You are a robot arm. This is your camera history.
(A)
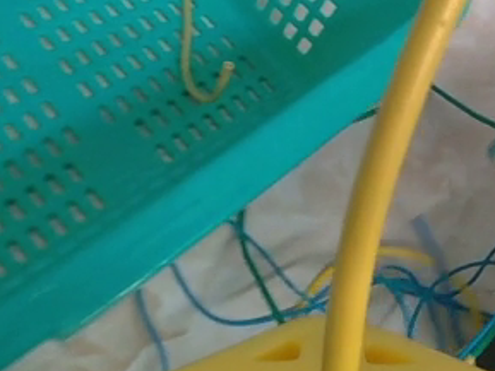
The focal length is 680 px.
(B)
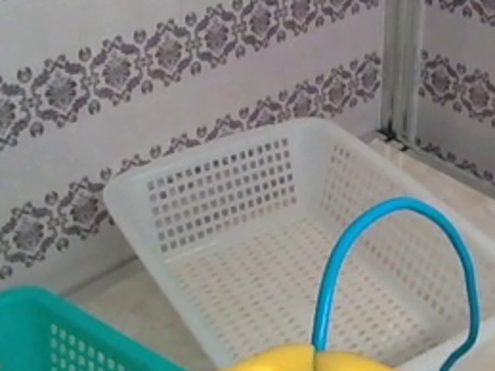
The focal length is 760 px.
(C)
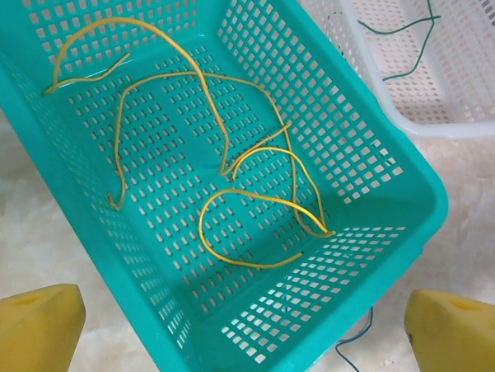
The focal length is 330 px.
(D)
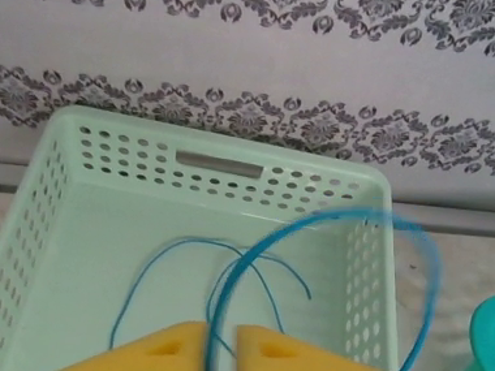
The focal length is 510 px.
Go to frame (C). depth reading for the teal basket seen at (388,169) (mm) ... 301
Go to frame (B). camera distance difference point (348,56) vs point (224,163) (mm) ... 142
